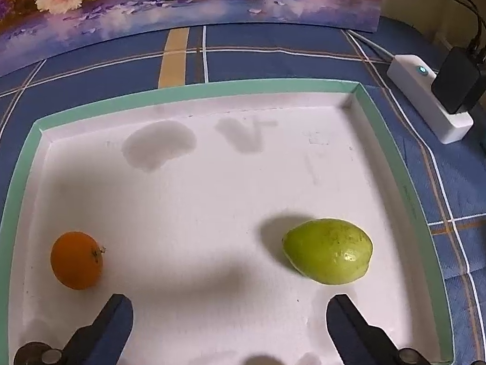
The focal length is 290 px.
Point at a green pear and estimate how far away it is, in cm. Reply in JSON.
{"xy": [328, 250], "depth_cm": 14.7}
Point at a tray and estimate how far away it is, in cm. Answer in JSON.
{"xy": [13, 189], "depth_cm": 17.9}
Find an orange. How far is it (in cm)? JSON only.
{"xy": [76, 260], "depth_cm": 15.2}
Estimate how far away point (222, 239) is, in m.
0.187
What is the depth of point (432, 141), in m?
0.230
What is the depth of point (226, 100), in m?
0.224
